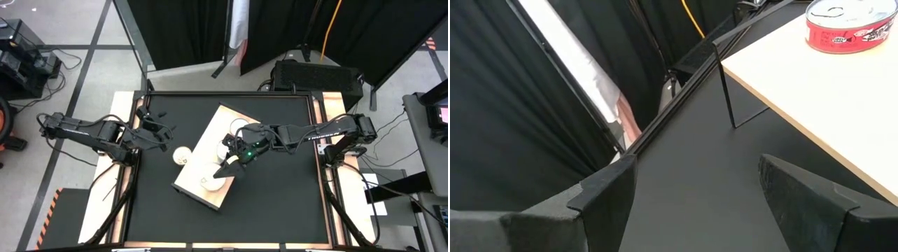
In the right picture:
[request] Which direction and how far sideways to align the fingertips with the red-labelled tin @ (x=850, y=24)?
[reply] It's 17.2 cm to the right.
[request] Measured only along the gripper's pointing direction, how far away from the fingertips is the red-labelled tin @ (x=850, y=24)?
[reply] Still 16.3 cm.
